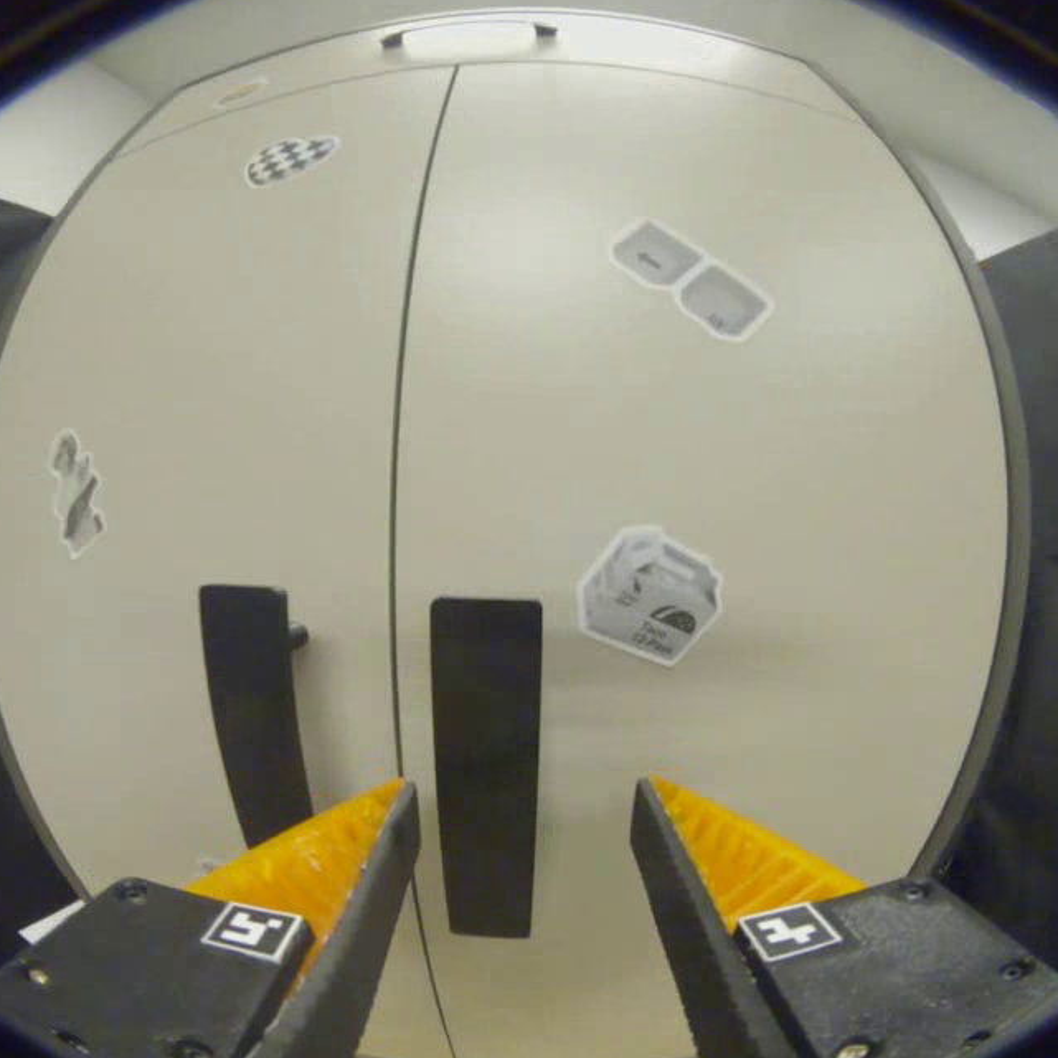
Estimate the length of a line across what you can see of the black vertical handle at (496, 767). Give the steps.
Actual span ≈ 3.2 cm
Edge pixels: (434, 767), (537, 767)
Span in pixels = 537 - 434 = 103 px
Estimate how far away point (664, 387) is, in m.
0.159
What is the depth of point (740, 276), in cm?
15.4
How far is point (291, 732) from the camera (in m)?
0.152
